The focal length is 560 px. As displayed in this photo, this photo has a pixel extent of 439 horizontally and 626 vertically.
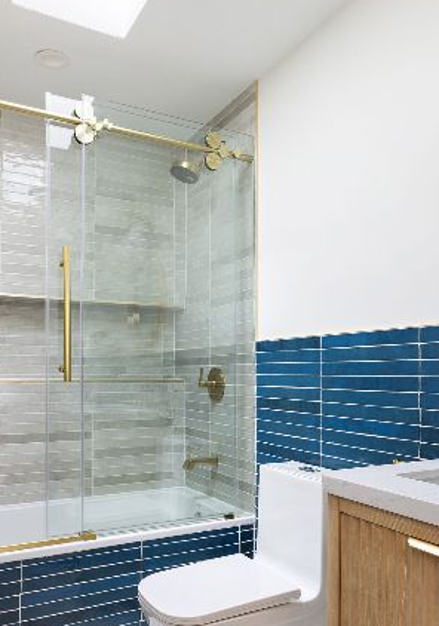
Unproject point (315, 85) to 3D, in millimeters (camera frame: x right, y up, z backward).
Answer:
(377, 877, -2331)

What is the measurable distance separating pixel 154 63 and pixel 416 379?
1.77m

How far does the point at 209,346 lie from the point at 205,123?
3.75ft

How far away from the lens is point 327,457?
207cm

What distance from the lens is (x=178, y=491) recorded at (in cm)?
245

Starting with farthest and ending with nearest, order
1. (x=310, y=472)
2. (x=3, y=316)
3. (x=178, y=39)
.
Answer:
(x=3, y=316) → (x=178, y=39) → (x=310, y=472)

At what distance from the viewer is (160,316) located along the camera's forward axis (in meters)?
2.58

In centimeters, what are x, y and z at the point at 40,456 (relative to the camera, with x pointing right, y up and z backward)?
(-96, -78, -293)

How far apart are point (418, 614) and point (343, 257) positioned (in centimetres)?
139

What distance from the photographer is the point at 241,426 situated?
258cm

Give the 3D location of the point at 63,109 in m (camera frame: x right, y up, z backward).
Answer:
(-0.67, 0.86, -2.54)

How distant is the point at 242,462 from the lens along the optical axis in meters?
2.54

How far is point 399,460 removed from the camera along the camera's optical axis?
1.73 metres

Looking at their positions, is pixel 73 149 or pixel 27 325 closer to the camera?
pixel 73 149

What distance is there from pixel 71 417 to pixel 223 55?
5.47 feet

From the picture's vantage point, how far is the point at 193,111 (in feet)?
9.93

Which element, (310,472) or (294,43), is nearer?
(310,472)

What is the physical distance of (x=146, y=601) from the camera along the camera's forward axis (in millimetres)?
1587

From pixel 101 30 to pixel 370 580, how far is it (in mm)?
2217

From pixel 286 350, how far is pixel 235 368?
14.7 inches

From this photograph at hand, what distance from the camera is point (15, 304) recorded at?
3064 mm

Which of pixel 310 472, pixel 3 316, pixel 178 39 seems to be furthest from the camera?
pixel 3 316

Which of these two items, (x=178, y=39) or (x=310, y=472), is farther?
(x=178, y=39)
